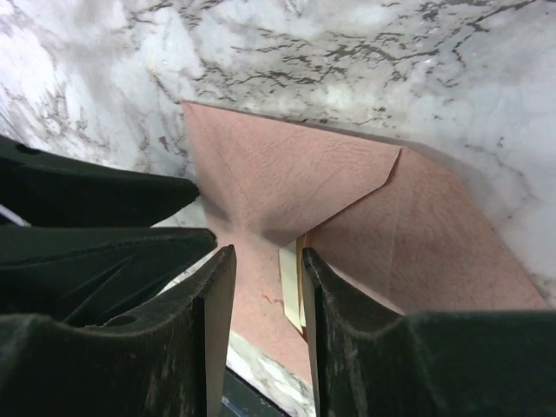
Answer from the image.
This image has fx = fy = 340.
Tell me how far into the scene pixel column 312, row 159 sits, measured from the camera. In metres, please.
0.126 metres
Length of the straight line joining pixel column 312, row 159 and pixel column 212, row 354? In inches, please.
2.9 inches
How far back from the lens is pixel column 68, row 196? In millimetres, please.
161 millimetres
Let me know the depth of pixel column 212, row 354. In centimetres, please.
10.4 centimetres
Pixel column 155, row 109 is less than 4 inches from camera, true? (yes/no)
no
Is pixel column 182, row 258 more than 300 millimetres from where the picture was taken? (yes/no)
no
